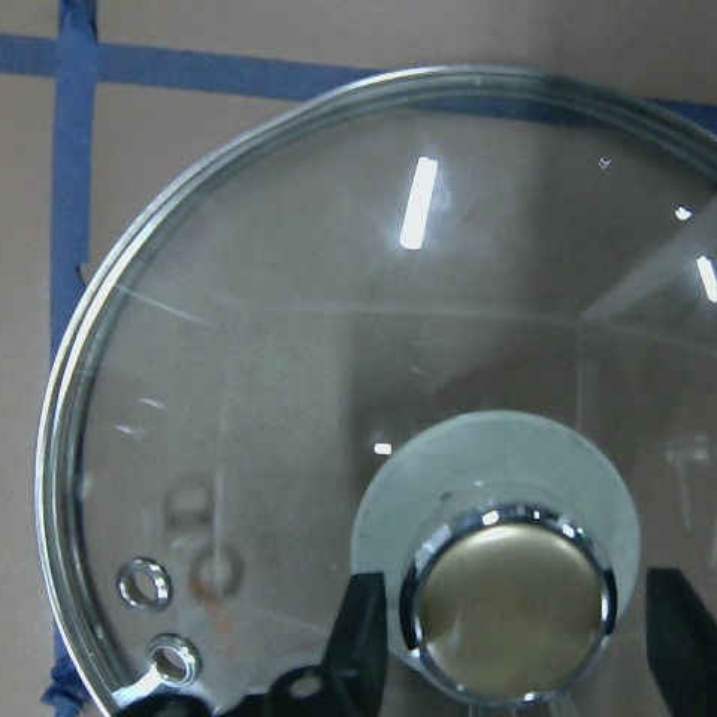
how far to strafe and how far to raise or lower to aim at the round metal knob located at (505,590)
In metres, please. Number only. Count right and up as positive. -> -0.003, 0.012
